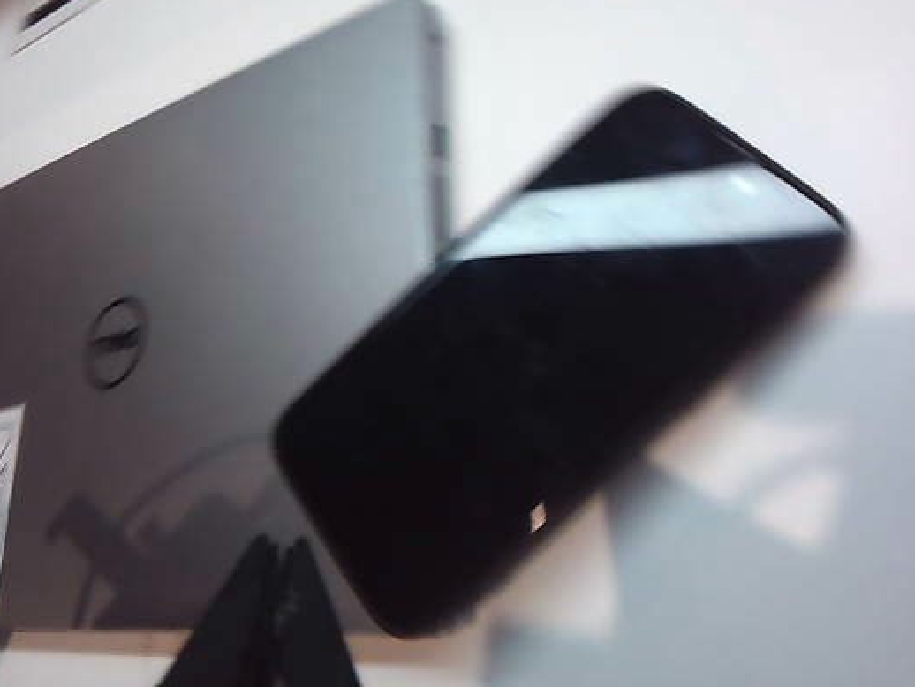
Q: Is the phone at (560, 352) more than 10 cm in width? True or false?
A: False
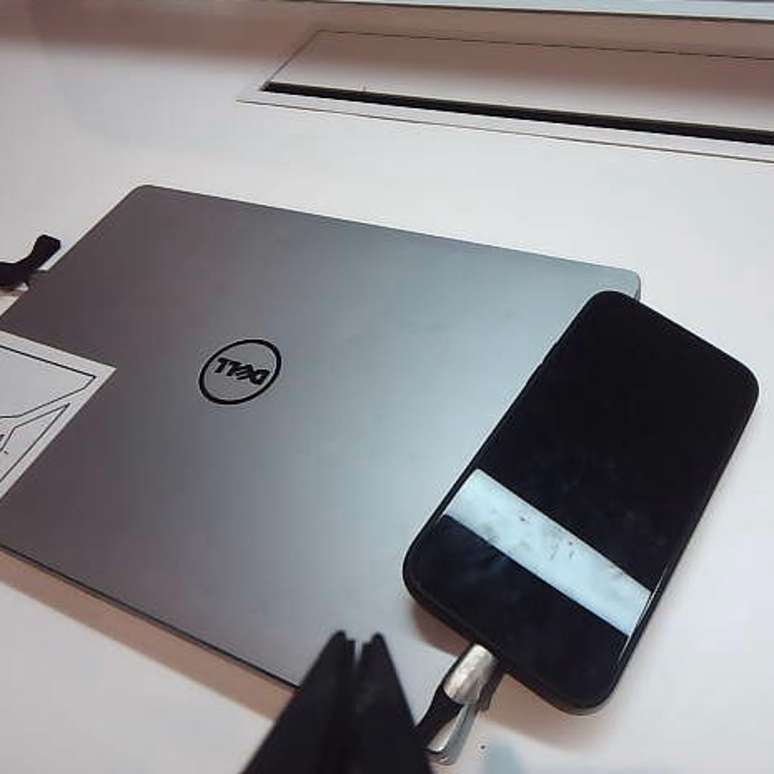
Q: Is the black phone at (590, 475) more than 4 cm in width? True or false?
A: True
